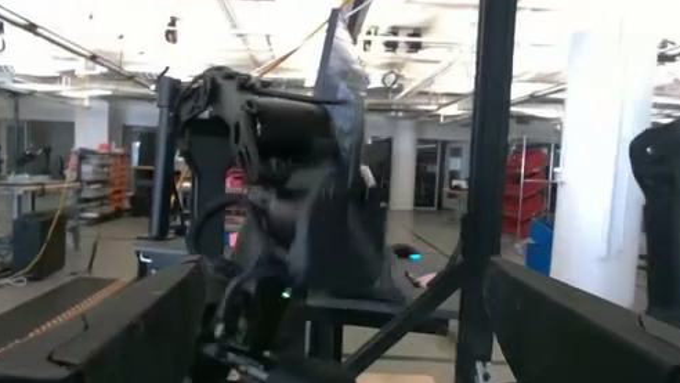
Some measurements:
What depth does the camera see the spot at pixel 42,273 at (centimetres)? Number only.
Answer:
390.2
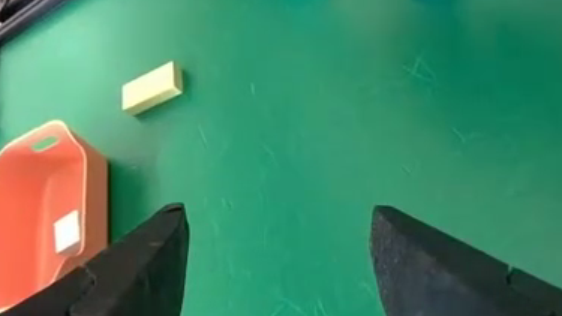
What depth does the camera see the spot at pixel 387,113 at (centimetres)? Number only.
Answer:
33.6
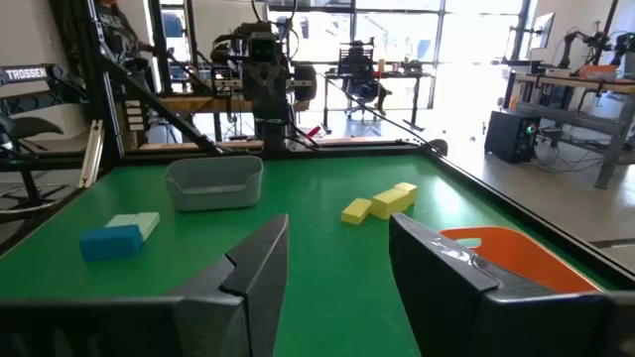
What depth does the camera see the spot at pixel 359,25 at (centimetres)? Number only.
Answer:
405.0
